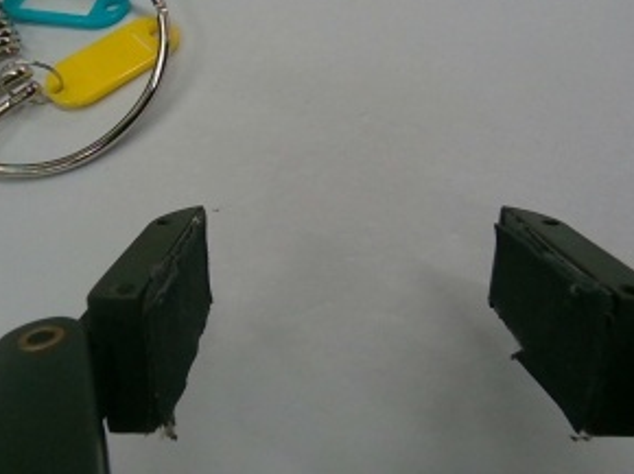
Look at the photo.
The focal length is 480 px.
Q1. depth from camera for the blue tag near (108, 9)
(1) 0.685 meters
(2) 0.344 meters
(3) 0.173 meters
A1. (3)

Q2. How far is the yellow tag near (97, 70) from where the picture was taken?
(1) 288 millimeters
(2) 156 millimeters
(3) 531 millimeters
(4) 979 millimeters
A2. (2)

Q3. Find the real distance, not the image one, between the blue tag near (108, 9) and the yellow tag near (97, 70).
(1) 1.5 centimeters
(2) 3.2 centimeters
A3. (2)

